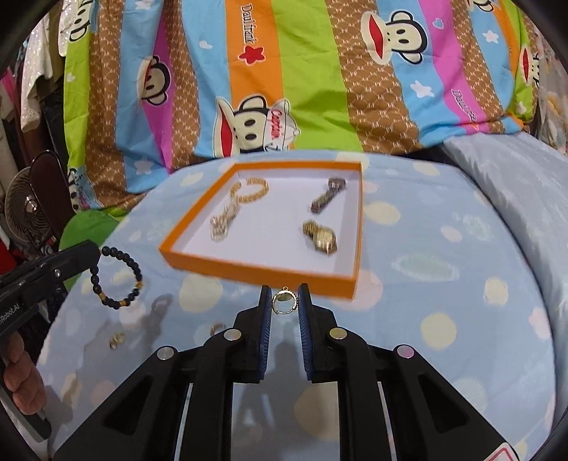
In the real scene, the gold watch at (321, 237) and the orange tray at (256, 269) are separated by 0.08 m, point to point.
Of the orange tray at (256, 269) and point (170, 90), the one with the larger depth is point (170, 90).
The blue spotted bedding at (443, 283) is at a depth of 0.16 m.
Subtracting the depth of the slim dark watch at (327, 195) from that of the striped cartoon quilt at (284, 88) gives 0.16 m.
